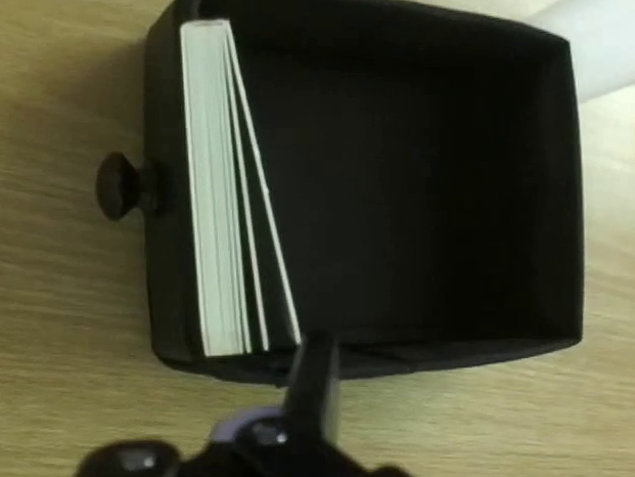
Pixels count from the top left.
**Is the point at 497,31 at less than 50 cm from the camera? Reply YES or NO.**
YES

**Is the point at 492,319 at less than 20 cm from the camera? Reply YES or NO.**
NO

**Is the point at 34,336 at less than 39 cm from the camera? Reply YES or NO.**
YES

**Is the point at 119,316 at less than 50 cm from the camera? Reply YES or NO.**
YES

**Is the point at 312,398 at less than 10 cm from the camera? Reply YES or NO.**
NO

